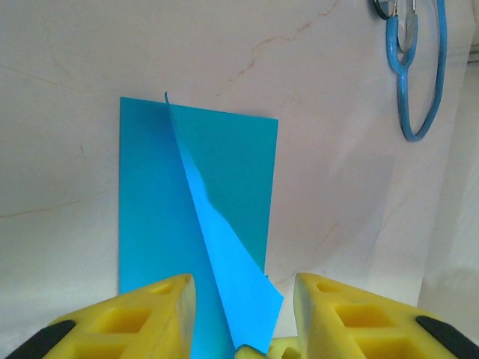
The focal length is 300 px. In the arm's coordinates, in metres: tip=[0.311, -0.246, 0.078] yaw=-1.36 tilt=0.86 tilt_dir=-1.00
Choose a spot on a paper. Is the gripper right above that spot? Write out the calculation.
Paper: at (170, 231)
Where the gripper would land: (145, 239)
Error right in the image ~ 0.013 m
Error up in the image ~ 0.000 m
Image right, in the arm's axes = (cos(yaw), sin(yaw)) = (cos(-1.36), sin(-1.36)) = (0.209, -0.978)
Image up, in the arm's axes = (-sin(yaw), cos(yaw)) = (0.978, 0.209)
Move = error right * image right + error up * image up = 0.013 * (0.209, -0.978) + 0.000 * (0.978, 0.209) = (0.003, -0.013) m
Target = tip + move = (0.311, -0.246) + (0.003, -0.013) = (0.314, -0.259) m
Distance to move = sqrt(0.003**2 + (-0.013)**2) = 0.013 m
Lined up (within 0.02 m)? 0.013 < 0.02, so yes
